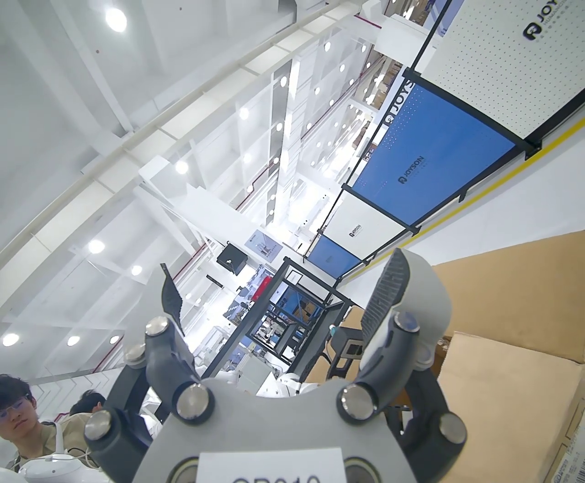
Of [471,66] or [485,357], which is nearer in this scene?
[485,357]

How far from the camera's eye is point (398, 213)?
9.263ft

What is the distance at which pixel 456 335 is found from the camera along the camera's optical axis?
29.4 cm

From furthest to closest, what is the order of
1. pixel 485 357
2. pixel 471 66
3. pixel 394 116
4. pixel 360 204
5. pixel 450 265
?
1. pixel 360 204
2. pixel 394 116
3. pixel 471 66
4. pixel 450 265
5. pixel 485 357

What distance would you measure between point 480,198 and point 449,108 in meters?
0.848

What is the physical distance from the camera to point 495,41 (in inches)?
47.70

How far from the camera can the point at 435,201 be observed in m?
2.411

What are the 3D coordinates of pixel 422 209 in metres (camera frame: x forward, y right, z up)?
(2.587, 1.649, 0.402)

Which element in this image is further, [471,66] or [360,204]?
[360,204]

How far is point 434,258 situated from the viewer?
2.086 m

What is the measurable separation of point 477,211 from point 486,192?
231 mm

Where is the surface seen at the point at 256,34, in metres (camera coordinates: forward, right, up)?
(3.449, -0.448, 3.479)

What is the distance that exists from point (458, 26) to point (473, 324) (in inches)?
80.84

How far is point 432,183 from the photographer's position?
226.2 centimetres

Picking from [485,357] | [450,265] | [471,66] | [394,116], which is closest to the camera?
[485,357]

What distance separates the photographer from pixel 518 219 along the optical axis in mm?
1332

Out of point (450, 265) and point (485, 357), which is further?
point (450, 265)

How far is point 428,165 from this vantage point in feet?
7.014

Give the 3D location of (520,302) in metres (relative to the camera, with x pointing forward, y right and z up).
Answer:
(0.223, 0.258, -0.063)

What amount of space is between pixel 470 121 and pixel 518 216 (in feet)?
2.818

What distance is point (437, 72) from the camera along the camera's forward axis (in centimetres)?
154.0

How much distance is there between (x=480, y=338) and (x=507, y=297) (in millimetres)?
60

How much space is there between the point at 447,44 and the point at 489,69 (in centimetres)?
33.8
